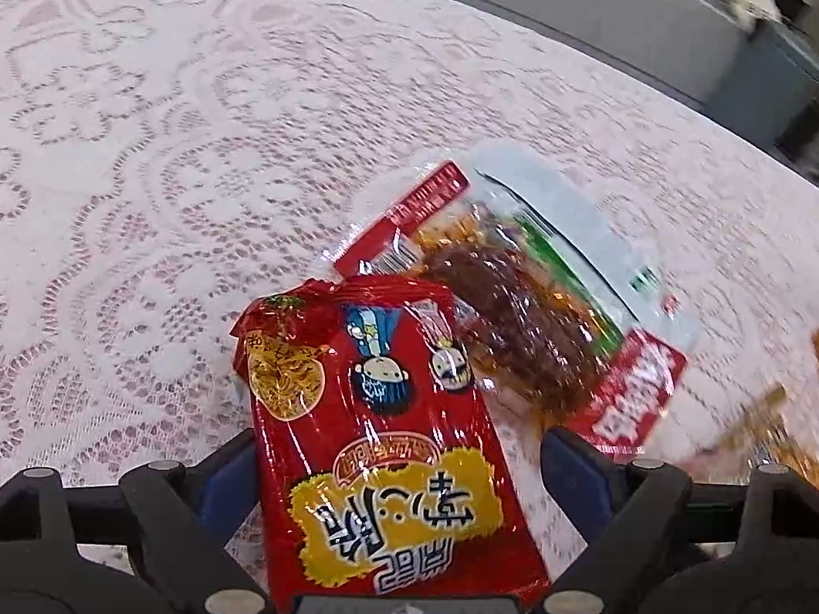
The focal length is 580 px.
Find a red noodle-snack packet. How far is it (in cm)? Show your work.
Location: (389, 442)
Opposite edges: (257, 464), (493, 426)
Size in the image = √((493 − 257)² + (464 − 426)²) = 239 px
Physical size ≈ 5.5 cm
Depth = focal length × physical size ÷ size in the image = 580 × 5.5 ÷ 239 = 13.3 cm
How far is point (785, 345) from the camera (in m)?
0.30
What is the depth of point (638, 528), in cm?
7.4
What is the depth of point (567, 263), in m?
0.25
